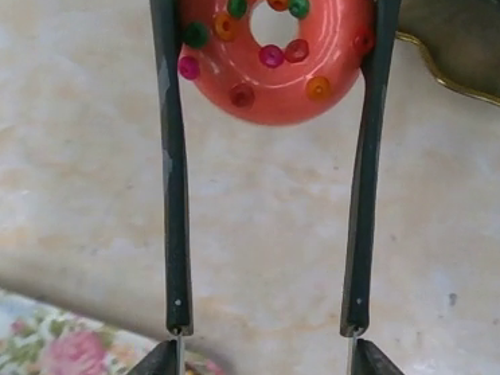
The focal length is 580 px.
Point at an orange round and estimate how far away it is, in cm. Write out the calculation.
Location: (270, 85)
Endpoints: (188, 34), (360, 34)
Apparent size = 360 - 188 = 172 px
Physical size ≈ 4.3 cm
Depth = focal length * physical size / apparent size = 580 * 4.3 / 172 = 14.5 cm
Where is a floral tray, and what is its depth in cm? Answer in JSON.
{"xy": [14, 351], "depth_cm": 31.0}
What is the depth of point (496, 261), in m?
0.306
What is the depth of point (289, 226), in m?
0.310
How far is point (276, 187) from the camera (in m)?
0.311
